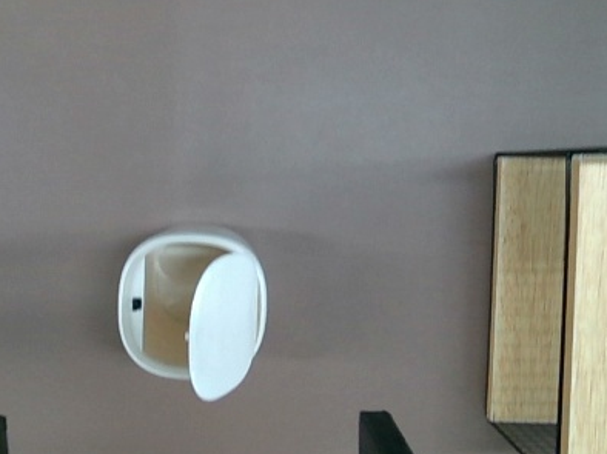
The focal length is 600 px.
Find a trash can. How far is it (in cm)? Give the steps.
Pixel: (201, 300)
Endpoints: (192, 228), (192, 387)
Apparent size = 387 - 228 = 159 px
Physical size ~ 13.5 cm
Distance = focal length * physical size / apparent size = 600 * 13.5 / 159 = 50.9 cm
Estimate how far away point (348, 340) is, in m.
0.663
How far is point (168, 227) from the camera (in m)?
0.661
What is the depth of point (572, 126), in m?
0.640
